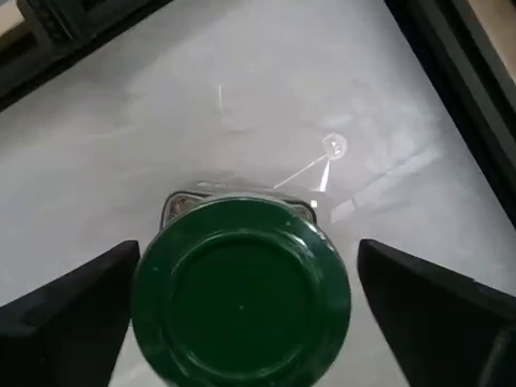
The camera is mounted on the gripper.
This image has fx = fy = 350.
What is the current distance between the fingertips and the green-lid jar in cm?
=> 3.9 cm
